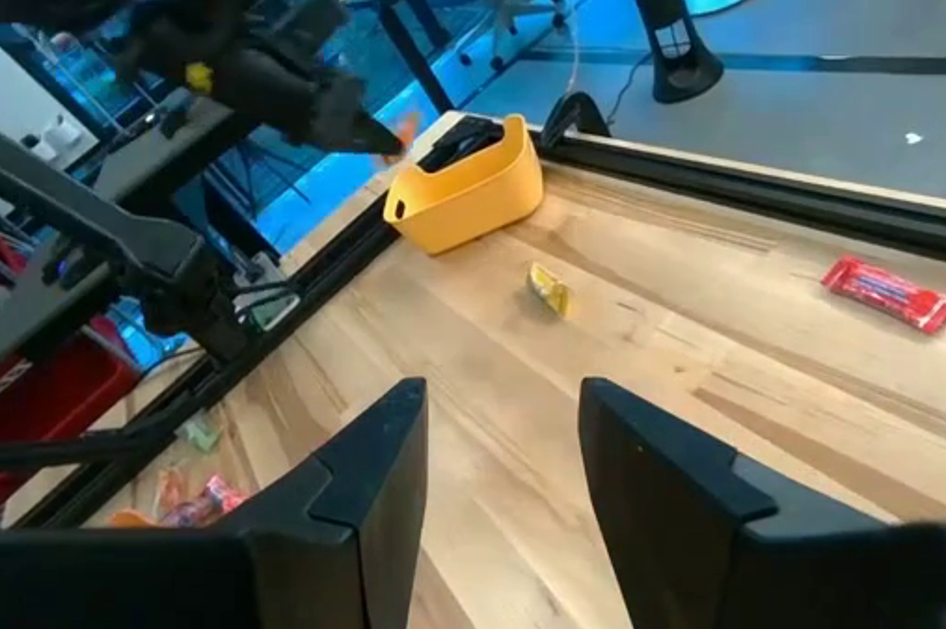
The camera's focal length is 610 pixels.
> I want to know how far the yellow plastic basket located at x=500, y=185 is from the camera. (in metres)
0.545 m
